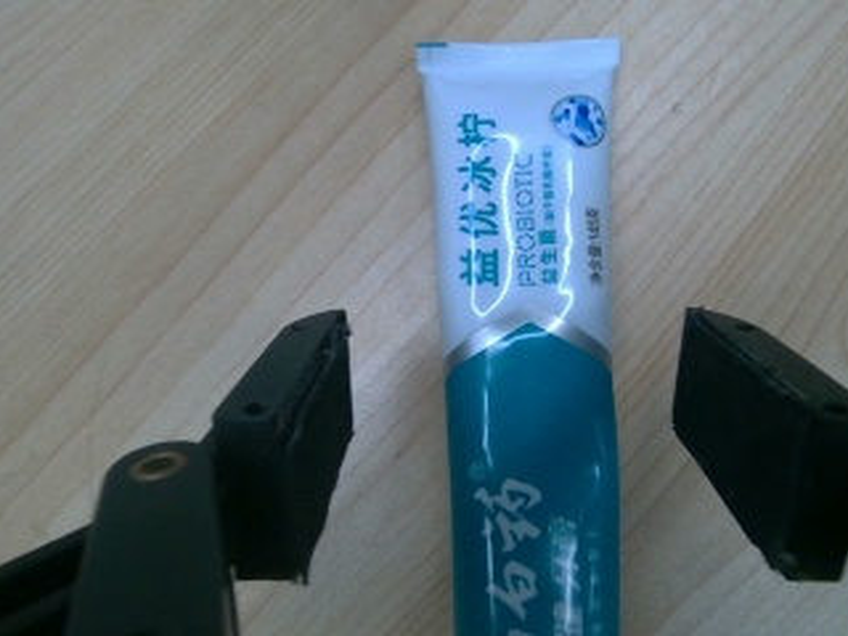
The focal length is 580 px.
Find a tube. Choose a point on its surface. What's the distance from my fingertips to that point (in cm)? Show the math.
Where the fingertips would meet: at (502, 356), depth ≈ 11.4 cm
Tube: at (518, 96), depth ≈ 12.7 cm
Forward = object depth - fingertip depth = 12.7 - 11.4 = 1.3 cm
Right of the fingertips ≈ 0.5 cm
Down from the fingertips ≈ -5.7 cm
Distance = √(forward² + right² + down²) = √(1.3² + 0.5² + (-5.7)²) = 5.9 cm
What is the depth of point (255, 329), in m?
0.142
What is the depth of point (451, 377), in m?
0.119
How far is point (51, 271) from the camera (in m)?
0.149
